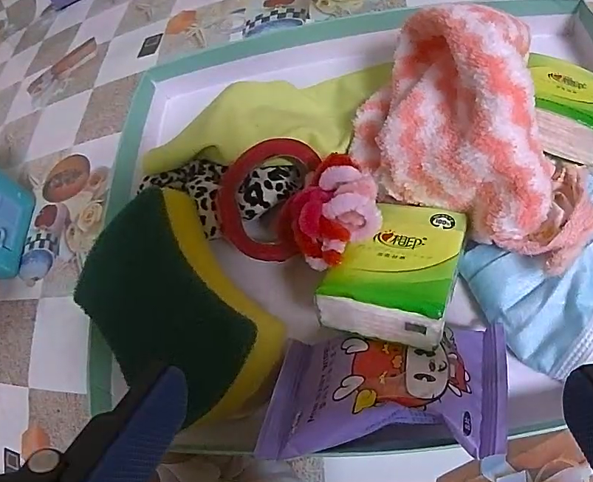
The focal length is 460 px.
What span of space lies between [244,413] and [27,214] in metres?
0.239

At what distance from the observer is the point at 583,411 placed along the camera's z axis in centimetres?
8.2

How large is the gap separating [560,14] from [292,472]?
11.84 inches

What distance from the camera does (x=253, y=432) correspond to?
0.200 meters

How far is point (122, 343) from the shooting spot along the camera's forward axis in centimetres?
18.6

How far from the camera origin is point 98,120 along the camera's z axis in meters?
0.329

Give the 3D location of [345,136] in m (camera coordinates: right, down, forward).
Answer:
(0.024, -0.053, 0.228)

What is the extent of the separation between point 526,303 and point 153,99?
260 mm

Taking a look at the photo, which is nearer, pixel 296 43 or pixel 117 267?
pixel 117 267

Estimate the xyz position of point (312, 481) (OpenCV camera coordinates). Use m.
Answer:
(0.004, 0.109, 0.185)

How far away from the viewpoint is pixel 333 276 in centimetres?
16.5

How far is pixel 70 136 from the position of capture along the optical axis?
13.16 inches

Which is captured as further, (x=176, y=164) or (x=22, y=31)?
(x=22, y=31)

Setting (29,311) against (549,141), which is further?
(29,311)

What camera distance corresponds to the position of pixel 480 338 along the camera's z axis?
167 millimetres

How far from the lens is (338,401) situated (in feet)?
0.504

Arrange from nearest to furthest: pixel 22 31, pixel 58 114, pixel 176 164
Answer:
pixel 176 164 < pixel 58 114 < pixel 22 31

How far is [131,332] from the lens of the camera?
0.184m

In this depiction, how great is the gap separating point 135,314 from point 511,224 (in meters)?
0.157

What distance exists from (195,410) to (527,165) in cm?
15.5

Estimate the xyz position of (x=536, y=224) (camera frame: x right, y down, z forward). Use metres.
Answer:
(0.091, -0.006, 0.156)

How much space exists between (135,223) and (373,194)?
104 mm

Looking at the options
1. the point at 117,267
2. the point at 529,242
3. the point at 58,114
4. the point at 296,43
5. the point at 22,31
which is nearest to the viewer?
the point at 529,242
